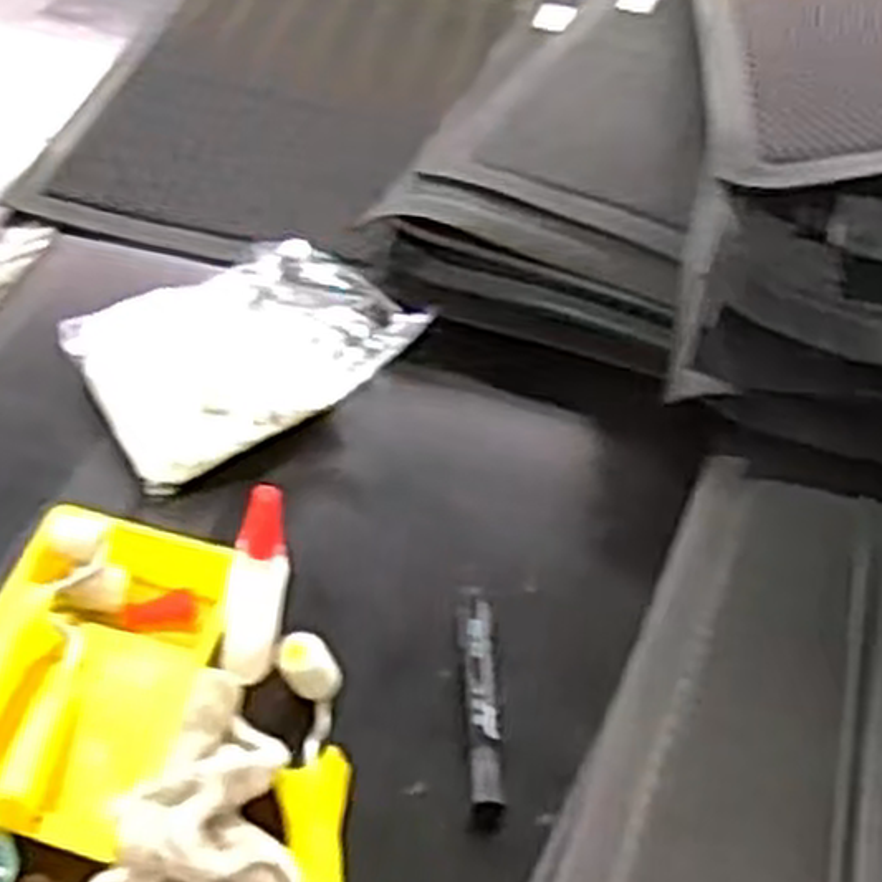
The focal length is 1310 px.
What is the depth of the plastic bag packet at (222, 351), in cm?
88.2
